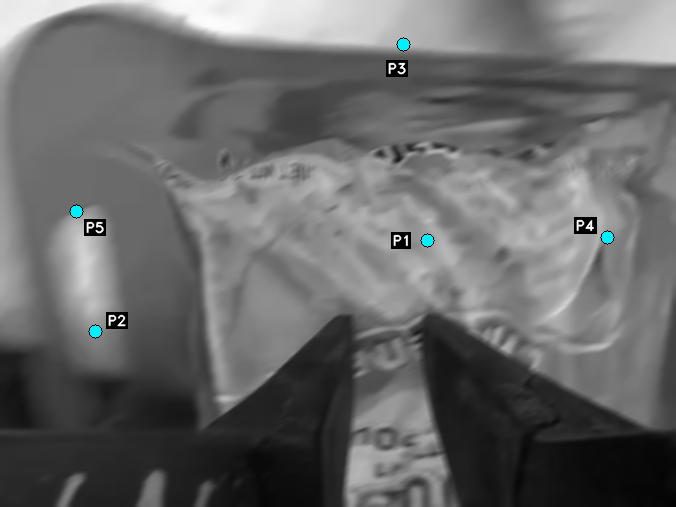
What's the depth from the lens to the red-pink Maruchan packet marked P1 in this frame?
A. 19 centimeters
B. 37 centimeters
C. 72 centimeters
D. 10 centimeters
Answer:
D
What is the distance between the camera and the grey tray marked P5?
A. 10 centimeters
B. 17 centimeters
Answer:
B
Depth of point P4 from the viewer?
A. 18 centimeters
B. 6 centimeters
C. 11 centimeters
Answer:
C
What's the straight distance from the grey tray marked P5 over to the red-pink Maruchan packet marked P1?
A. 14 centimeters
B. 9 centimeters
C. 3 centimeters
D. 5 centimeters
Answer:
A
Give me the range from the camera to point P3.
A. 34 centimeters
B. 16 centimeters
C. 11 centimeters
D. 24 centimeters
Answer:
B
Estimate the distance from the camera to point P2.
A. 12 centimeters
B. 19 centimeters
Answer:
B
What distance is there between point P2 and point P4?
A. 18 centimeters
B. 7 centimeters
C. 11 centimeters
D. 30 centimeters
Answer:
A
